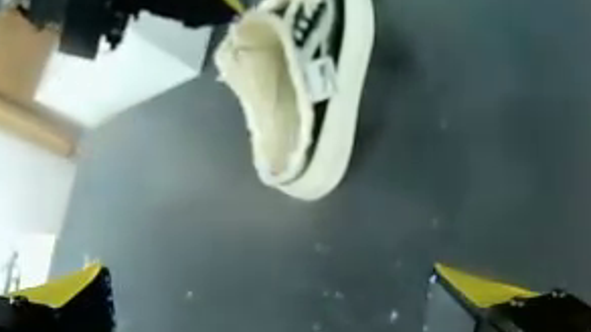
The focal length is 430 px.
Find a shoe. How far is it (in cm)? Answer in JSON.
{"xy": [292, 59], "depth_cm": 34.1}
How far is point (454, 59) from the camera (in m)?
0.34
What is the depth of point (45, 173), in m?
1.50
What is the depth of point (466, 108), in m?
0.31
